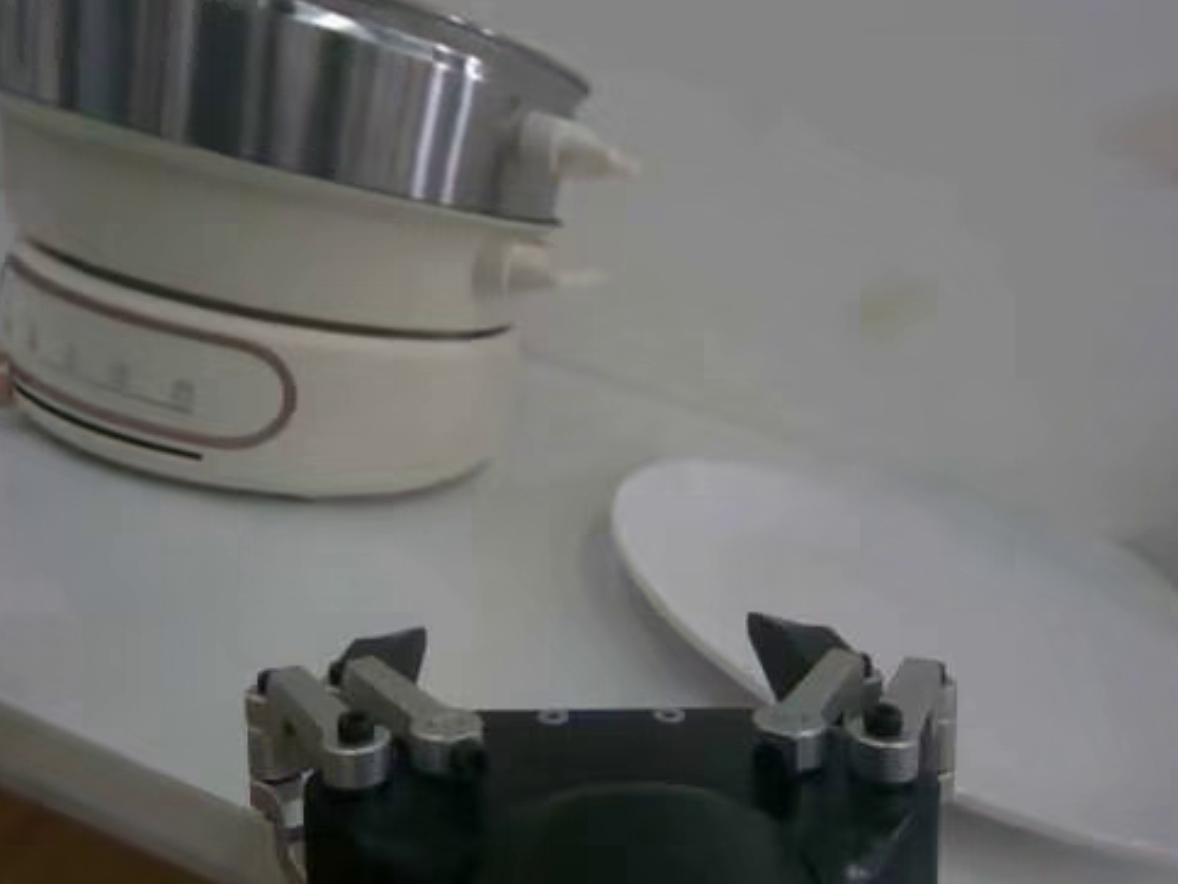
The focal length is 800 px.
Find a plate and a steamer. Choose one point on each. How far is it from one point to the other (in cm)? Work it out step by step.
Plate: at (914, 622), depth ≈ 42.2 cm
Steamer: at (258, 234), depth ≈ 32.4 cm
Difference across the image ≈ 35.9 cm
Depth difference = 42.2 - 32.4 = 9.8 cm
Distance = sqrt(difference across the image^2 + depth difference^2) = sqrt(35.9^2 + 9.8^2) = 37.2 cm
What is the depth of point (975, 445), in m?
0.709
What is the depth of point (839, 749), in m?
0.154
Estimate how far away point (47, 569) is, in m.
0.293
